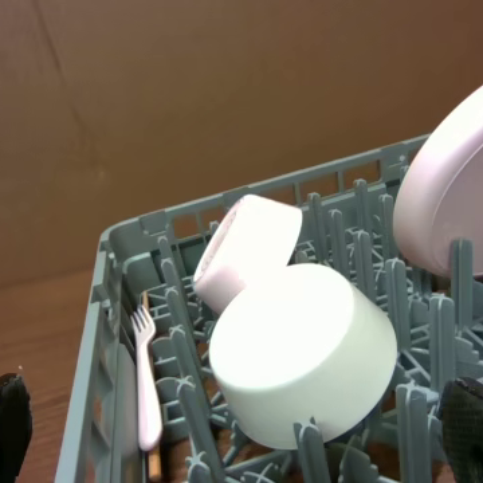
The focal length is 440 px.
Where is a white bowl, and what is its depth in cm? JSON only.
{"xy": [299, 356], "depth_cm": 23.5}
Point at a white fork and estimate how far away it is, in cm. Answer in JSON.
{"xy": [145, 389], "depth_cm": 32.1}
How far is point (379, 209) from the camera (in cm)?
50.3
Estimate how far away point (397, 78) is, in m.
0.570
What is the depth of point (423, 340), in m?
0.331
